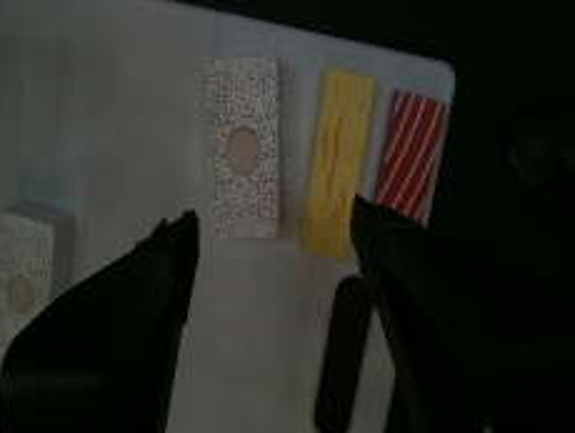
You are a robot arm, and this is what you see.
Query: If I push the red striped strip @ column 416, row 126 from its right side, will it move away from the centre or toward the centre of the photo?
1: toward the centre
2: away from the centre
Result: 1: toward the centre
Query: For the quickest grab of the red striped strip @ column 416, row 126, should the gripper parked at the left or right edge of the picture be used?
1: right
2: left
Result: 1: right
